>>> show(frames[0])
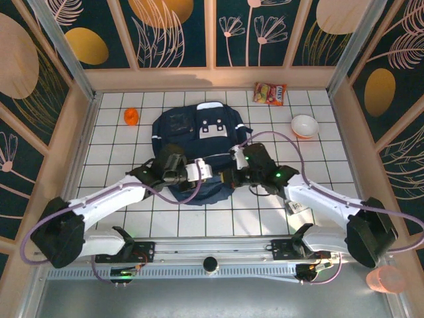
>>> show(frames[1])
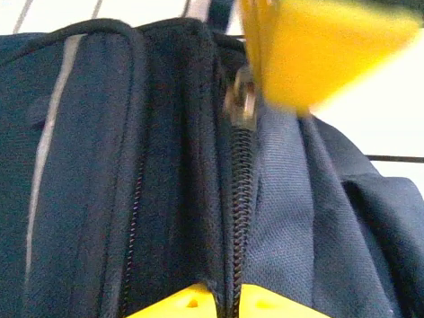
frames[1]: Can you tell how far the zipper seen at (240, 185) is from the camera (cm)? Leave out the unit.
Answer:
9.8
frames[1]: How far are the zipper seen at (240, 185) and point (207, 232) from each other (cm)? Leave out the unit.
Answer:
1.6
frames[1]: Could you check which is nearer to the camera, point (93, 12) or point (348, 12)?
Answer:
point (348, 12)
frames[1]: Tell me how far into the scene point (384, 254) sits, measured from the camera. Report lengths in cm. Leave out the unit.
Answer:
12.8
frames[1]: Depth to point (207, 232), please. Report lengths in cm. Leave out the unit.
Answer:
9.2
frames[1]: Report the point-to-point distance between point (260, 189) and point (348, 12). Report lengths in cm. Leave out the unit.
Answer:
5.7
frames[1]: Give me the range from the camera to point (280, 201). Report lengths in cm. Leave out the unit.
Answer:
11.1
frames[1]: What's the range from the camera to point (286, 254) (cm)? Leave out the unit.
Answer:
10.6
